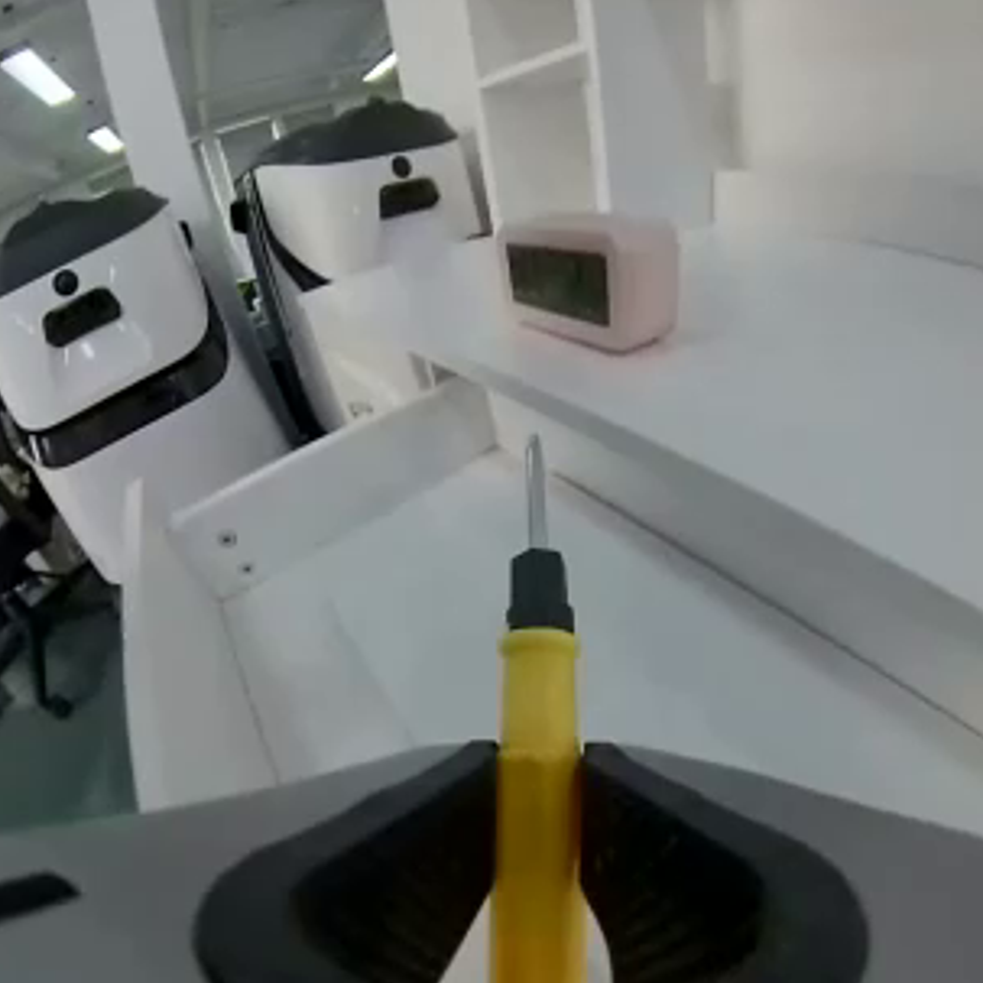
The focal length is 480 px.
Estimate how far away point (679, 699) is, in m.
0.240
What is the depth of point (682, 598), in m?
0.291
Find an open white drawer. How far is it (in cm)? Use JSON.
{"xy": [280, 566], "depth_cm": 36.4}
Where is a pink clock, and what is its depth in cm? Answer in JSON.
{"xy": [592, 277], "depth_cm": 27.3}
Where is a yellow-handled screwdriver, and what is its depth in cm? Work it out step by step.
Position in the image: (536, 802)
Edges: (497, 759), (579, 759)
Span in the image = 579 − 497 = 82 px
Real span ≈ 1.8 cm
Depth = focal length × real span / span in the image = 480 × 1.8 / 82 = 10.5 cm
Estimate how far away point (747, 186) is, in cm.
62.5
